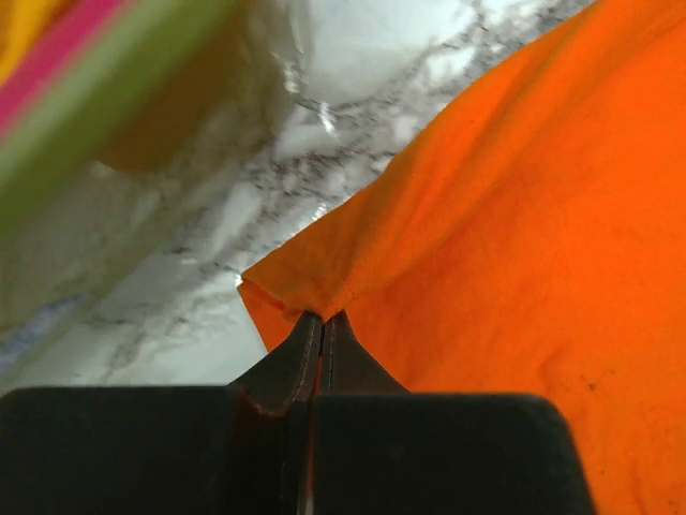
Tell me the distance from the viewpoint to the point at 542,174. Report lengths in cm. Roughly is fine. 21 cm.
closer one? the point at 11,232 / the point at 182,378 The point at 11,232.
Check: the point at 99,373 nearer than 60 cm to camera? Yes.
